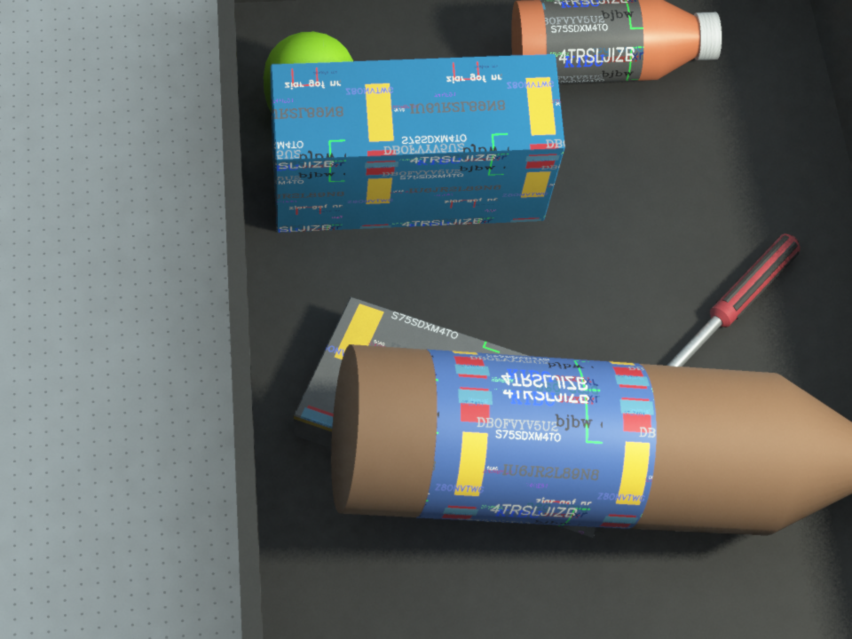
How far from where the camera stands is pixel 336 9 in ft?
4.512

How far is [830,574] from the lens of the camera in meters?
1.158

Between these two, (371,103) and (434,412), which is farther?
(371,103)

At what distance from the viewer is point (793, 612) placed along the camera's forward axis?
1144mm

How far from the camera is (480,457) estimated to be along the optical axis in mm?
1062

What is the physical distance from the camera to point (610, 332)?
4.073ft

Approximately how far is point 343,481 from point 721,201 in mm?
348

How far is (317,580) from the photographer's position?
1143 mm

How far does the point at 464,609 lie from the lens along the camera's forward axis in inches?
44.75

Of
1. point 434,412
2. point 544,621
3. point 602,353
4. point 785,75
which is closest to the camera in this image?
point 434,412

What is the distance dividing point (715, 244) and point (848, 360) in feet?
0.359

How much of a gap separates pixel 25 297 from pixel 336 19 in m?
0.286

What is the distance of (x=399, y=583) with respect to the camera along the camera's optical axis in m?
1.144

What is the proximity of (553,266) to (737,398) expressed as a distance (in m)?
0.202

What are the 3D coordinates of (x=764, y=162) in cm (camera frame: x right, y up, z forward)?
(21.2, 9.8, 131.8)

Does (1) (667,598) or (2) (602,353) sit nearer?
(1) (667,598)

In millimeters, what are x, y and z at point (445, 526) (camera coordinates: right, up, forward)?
(11, -115, 1164)
